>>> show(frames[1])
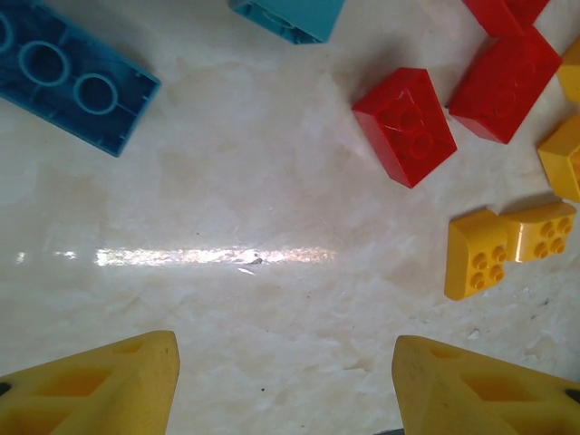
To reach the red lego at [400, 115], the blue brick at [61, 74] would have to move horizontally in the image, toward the right.
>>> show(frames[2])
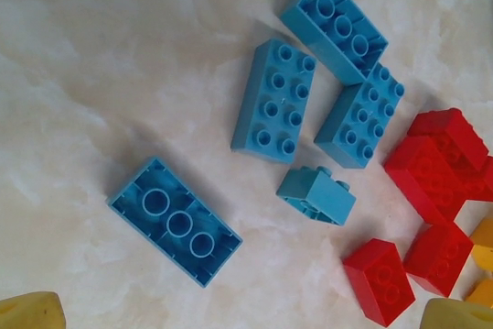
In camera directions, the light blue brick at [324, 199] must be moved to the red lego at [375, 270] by 4.1 cm to the right, 4.8 cm down and 3.2 cm forward.
